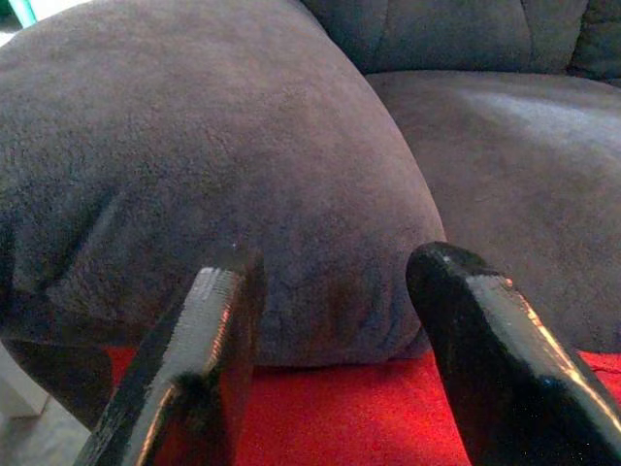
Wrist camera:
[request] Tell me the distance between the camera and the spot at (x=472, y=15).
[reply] 23.8 inches
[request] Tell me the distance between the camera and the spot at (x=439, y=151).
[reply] 15.2 inches
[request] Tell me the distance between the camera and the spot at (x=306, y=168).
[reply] 6.1 inches
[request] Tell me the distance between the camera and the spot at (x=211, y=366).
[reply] 2.3 inches
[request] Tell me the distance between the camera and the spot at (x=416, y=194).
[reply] 7.7 inches
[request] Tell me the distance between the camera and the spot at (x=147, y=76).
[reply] 6.2 inches
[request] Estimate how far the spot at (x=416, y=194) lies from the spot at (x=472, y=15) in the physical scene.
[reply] 21.8 inches
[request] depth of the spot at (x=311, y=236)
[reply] 5.8 inches
